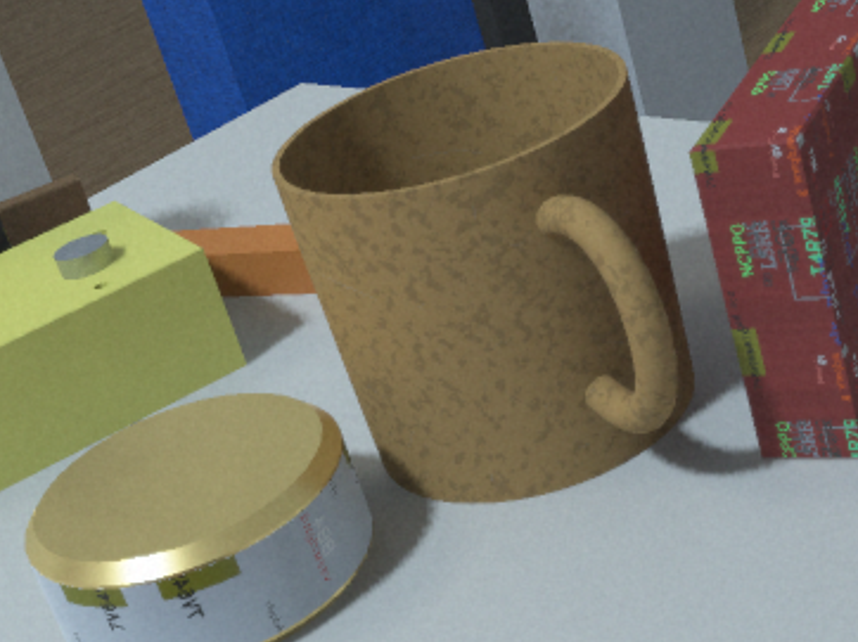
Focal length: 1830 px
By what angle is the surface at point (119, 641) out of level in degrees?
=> roughly 90 deg
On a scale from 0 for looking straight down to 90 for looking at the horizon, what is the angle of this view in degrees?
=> roughly 66 deg
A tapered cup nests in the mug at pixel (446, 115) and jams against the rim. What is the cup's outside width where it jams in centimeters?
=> roughly 9 centimetres
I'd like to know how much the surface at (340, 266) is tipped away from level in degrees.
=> roughly 89 deg
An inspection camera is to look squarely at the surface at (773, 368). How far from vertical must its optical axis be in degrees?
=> roughly 90 deg
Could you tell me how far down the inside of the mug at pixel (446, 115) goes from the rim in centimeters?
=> roughly 8 centimetres
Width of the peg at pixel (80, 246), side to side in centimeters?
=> roughly 2 centimetres
